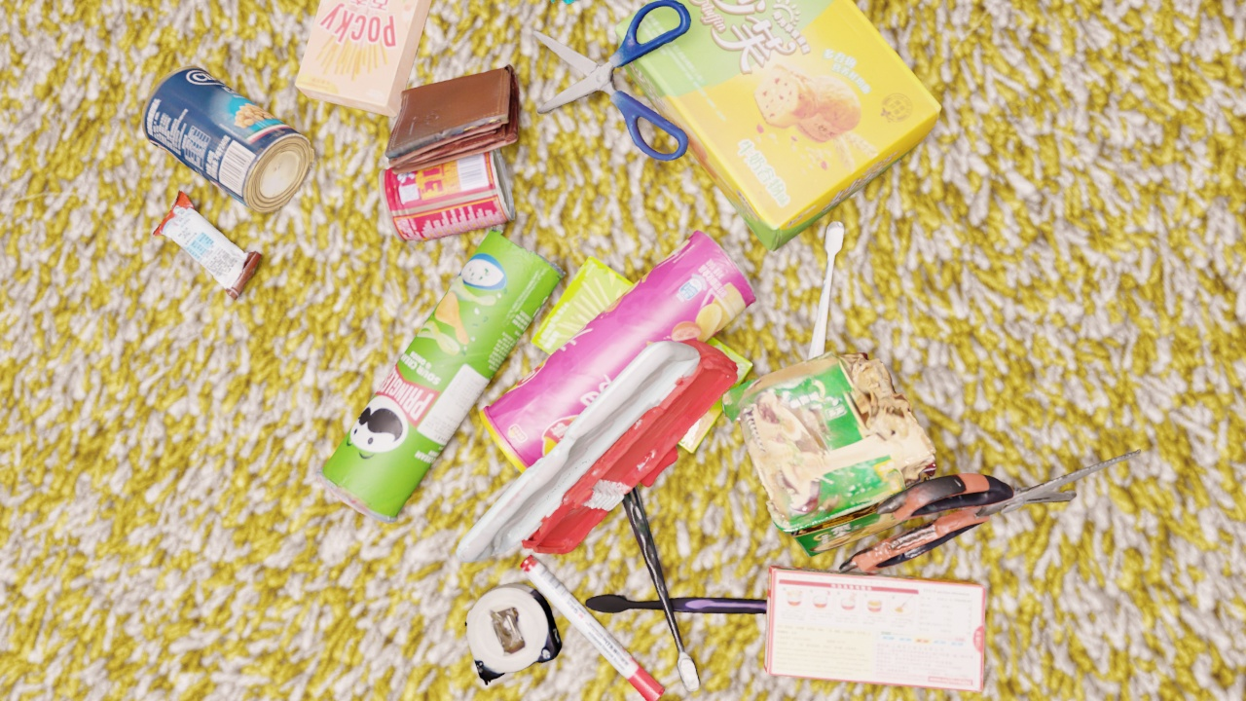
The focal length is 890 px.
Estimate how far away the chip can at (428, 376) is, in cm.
69.3
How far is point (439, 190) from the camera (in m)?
0.680
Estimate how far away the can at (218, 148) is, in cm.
73.0
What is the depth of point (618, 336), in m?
0.620
